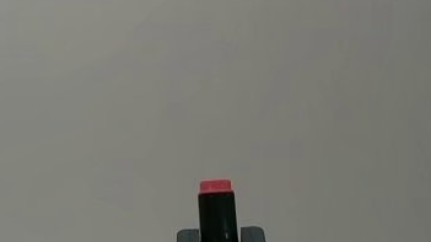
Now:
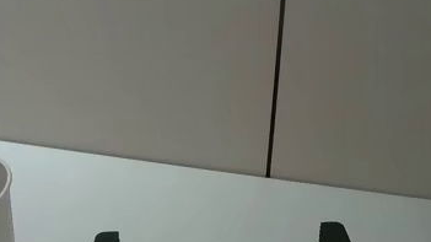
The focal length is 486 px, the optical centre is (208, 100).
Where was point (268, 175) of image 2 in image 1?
out of view
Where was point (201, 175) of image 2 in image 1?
out of view
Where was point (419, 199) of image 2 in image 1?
out of view
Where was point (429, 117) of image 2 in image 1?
out of view
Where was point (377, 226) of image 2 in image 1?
out of view
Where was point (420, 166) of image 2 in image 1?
out of view
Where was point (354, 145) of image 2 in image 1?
out of view
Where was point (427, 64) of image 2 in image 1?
out of view
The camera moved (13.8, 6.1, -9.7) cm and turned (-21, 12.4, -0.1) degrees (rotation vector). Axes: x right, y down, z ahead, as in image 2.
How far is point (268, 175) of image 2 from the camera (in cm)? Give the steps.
Match in image 1: out of view, so can't triangulate
Depth by eye: about 51.6 cm
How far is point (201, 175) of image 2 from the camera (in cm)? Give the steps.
Match in image 1: out of view, so can't triangulate
Depth by eye: about 51.4 cm
